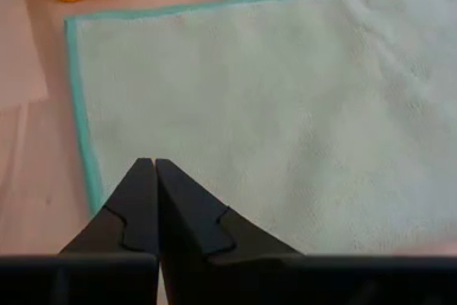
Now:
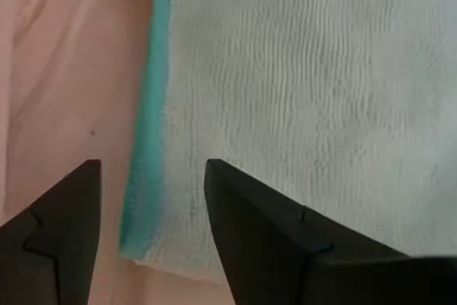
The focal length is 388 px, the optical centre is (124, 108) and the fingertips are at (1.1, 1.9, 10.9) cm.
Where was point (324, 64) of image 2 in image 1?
[197, 126]
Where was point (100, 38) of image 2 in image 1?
[38, 137]
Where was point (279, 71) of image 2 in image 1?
[170, 140]
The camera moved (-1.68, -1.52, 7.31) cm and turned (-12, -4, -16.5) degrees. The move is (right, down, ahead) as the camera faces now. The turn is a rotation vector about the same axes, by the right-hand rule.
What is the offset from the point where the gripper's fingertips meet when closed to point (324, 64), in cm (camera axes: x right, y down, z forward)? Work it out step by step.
Match in image 1: (197, 126)
Lens distortion: small
Corrected for the turn = (197, 126) rotated by (12, 4, 16.5) degrees = (229, 70)
Shift in x = 229 - 324 = -95 px
Pixels from centre = 229 - 124 = 105 px
Depth = (focal length * move right - pixels from centre * move ahead) / shift = (388 * (-1.68) - 105 * 7.31) / (-95) = (-651.84 - 767.55) / (-95) = -1419.39 / (-95) = 14.9 cm
Right of the camera = (x - centre x) * depth / focal length = (324 - 124) * 14.9 / 388 = 7.7 cm
Down from the camera = (y - centre y) * depth / focal length = (64 - 108) * 14.9 / 388 = -1.7 cm
From the fingertips = (right, down, depth) - fingertips = (7.7, -1.7, 14.9) - (1.1, 1.9, 10.9) = (6.6, -3.6, 4.0) cm
Between the fingers? no
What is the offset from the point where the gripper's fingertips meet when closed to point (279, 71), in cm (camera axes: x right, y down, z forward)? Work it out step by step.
Match in image 1: (170, 140)
Lens distortion: small
Corrected for the turn = (170, 140) rotated by (12, 4, 16.5) degrees = (198, 75)
Shift in x = 198 - 279 = -81 px
Pixels from centre = 198 - 124 = 74 px
Depth = (focal length * move right - pixels from centre * move ahead) / shift = (388 * (-1.68) - 74 * 7.31) / (-81) = (-651.84 - 540.94) / (-81) = -1192.78 / (-81) = 14.7 cm
Right of the camera = (x - centre x) * depth / focal length = (279 - 124) * 14.7 / 388 = 5.9 cm
Down from the camera = (y - centre y) * depth / focal length = (71 - 108) * 14.7 / 388 = -1.4 cm
From the fingertips = (right, down, depth) - fingertips = (5.9, -1.4, 14.7) - (1.1, 1.9, 10.9) = (4.8, -3.3, 3.8) cm
Between the fingers? no
